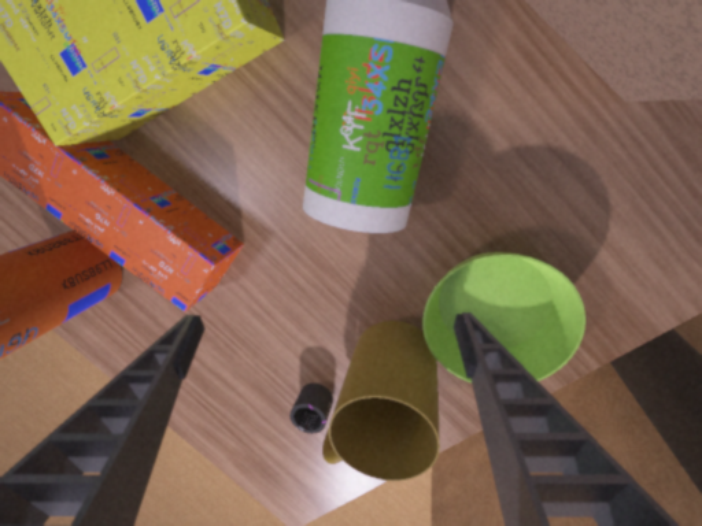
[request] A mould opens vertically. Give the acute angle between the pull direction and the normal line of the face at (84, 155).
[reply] 89 deg
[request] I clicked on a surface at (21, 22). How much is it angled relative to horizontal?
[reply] 0 deg
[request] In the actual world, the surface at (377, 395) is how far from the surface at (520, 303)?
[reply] 0.129m
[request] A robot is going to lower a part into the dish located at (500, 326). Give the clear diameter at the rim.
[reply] 0.099m
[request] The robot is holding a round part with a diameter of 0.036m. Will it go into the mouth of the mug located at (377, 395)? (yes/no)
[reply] yes
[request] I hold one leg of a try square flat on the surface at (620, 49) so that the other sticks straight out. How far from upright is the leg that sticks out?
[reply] 90 deg
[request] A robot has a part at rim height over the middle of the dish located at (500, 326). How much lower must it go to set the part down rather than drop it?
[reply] 0.031m
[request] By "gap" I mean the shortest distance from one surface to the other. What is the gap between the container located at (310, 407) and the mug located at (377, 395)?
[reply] 0.009m
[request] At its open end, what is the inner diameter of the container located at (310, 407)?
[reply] 0.026m
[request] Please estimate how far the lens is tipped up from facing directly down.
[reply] 25 deg
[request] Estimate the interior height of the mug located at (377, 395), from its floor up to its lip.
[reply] 0.085m
